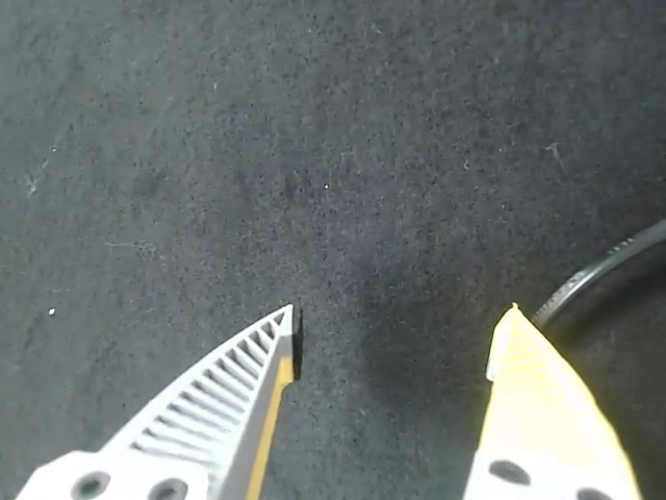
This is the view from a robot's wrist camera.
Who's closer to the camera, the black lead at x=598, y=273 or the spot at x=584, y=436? spot at x=584, y=436
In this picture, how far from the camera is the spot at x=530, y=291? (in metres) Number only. 0.130
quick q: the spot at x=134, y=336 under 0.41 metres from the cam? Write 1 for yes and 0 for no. 1
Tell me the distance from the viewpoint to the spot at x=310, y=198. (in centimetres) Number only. 15.2
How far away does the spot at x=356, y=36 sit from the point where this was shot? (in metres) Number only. 0.155
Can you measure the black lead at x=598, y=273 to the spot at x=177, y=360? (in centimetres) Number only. 13.0
